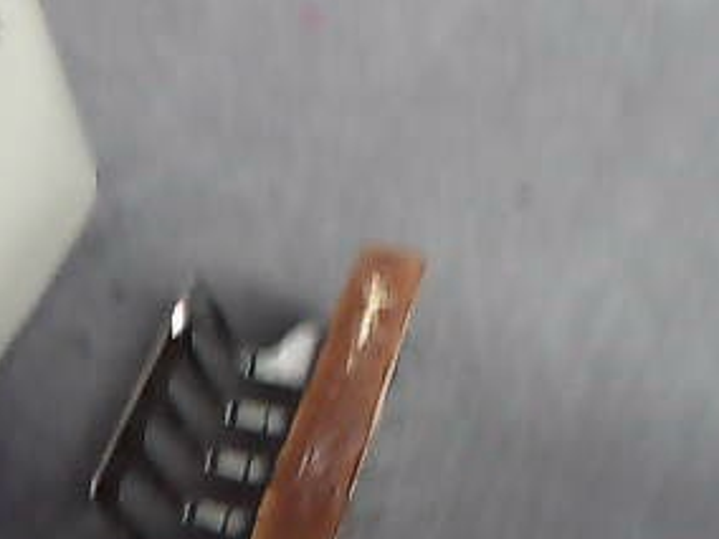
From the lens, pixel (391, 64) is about 20 inches away.
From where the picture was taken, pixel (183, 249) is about 18 inches away.
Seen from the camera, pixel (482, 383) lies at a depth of 17 inches.
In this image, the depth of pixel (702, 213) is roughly 18 inches.
